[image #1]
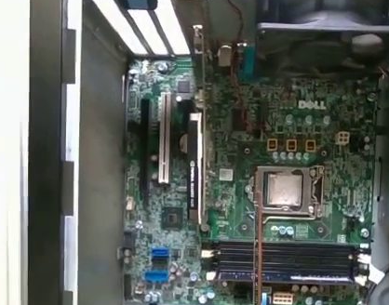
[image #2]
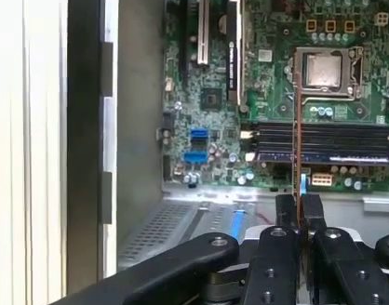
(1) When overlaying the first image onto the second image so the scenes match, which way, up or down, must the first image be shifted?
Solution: up
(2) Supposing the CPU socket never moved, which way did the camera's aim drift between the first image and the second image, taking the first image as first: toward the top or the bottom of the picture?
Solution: the bottom
